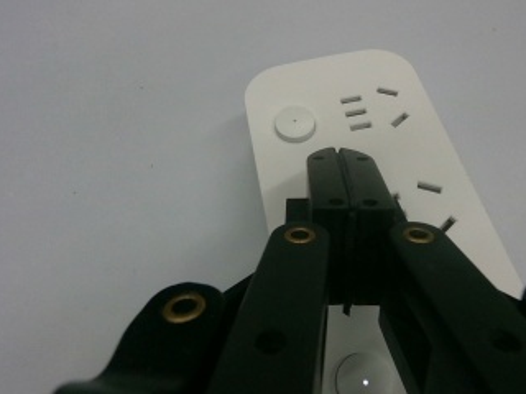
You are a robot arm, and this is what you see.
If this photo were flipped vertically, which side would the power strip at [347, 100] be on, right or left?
right
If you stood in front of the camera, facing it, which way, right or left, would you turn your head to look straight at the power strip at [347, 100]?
left
